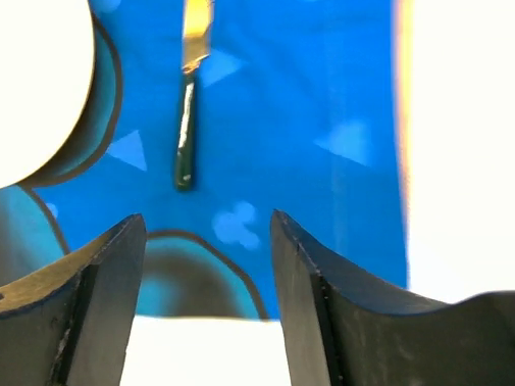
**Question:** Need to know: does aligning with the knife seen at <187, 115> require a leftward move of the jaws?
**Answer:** yep

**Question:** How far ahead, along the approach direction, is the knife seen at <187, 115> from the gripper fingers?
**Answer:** 12.3cm

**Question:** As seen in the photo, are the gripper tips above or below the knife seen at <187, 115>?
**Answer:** below

